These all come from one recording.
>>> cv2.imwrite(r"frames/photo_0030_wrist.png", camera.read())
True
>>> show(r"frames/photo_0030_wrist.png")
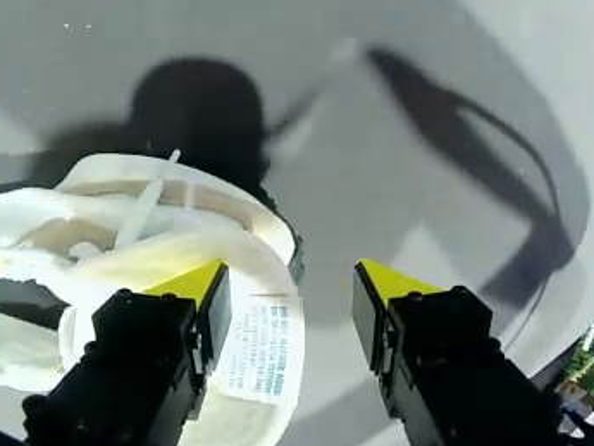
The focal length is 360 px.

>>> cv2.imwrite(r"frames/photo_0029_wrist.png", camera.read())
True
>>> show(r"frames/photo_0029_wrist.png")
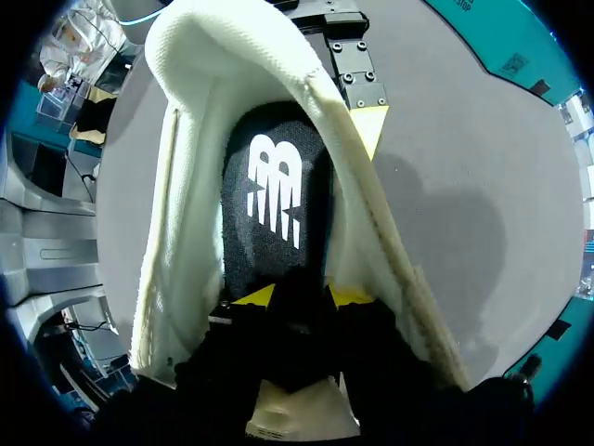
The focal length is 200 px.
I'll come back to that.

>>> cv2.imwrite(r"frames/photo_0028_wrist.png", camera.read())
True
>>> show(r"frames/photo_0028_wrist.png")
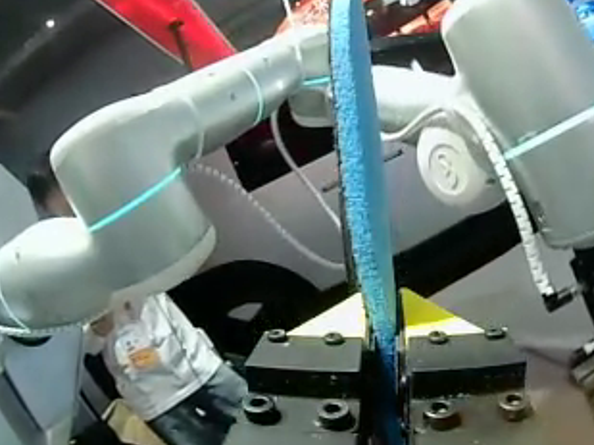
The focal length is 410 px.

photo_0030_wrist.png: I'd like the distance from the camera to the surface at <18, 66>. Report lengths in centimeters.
approximately 14.2 centimetres
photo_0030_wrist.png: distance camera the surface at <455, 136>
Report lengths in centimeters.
approximately 23.9 centimetres
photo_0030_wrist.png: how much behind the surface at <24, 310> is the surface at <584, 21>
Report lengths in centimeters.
approximately 6.4 centimetres
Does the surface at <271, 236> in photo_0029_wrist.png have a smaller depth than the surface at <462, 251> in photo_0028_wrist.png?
yes
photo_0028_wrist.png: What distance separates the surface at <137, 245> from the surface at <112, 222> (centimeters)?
approximately 3.2 centimetres
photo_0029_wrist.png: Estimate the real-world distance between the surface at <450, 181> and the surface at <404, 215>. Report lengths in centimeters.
approximately 4.9 centimetres
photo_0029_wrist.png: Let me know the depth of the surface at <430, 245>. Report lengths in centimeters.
approximately 11.9 centimetres
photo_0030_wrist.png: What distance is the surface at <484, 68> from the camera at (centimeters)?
approximately 22.8 centimetres
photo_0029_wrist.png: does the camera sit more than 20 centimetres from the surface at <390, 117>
no
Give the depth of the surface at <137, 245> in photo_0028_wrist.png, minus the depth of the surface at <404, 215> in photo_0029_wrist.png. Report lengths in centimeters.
24.9 centimetres
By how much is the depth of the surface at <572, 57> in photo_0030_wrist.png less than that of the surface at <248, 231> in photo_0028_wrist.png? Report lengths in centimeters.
251.3 centimetres
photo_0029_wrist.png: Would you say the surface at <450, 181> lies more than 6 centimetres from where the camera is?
yes
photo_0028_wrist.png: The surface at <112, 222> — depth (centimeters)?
approximately 36.1 centimetres
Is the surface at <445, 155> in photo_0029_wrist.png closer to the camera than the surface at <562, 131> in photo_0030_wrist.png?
yes
